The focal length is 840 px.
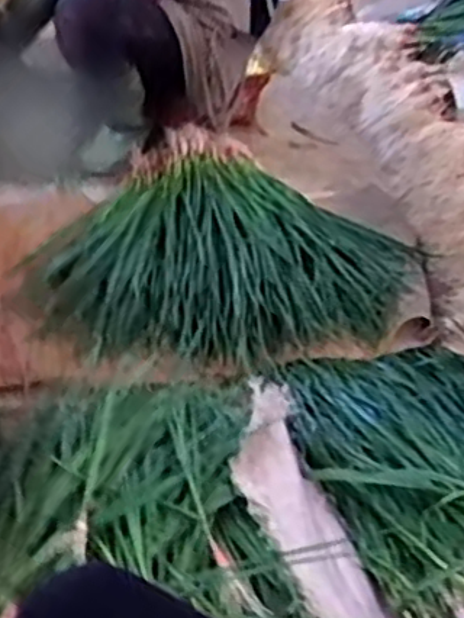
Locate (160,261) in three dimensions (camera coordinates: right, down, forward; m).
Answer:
(-0.124, -0.080, 1.463)

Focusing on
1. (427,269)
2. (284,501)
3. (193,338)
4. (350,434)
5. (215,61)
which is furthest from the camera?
(215,61)

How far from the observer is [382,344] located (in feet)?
4.493

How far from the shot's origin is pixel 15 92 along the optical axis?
1731 millimetres

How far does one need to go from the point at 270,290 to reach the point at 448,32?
101.3 centimetres

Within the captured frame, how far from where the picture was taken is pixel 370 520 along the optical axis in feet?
3.341

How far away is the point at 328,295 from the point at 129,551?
68.9cm

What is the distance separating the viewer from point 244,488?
0.968m

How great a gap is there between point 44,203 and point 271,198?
45.8 cm

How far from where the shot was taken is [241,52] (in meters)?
1.844

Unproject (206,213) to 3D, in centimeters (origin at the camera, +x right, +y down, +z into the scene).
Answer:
(-4.6, -16.8, 152.6)

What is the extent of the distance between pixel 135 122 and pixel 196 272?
52.5 cm

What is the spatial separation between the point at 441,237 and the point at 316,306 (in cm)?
30.6

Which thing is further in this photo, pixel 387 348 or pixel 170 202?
pixel 170 202

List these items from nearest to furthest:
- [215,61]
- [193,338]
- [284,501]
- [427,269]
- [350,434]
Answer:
[284,501] < [350,434] < [193,338] < [427,269] < [215,61]

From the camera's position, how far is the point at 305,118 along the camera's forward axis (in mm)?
2193

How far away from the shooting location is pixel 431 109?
1781 millimetres

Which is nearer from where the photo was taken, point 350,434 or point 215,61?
point 350,434

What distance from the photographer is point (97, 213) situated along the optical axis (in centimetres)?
161.1

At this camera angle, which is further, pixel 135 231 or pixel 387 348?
pixel 135 231

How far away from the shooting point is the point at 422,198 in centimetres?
170.4

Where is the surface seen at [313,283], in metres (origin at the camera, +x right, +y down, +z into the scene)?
(0.138, -0.042, 1.440)

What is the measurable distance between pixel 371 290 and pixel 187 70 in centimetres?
64.9
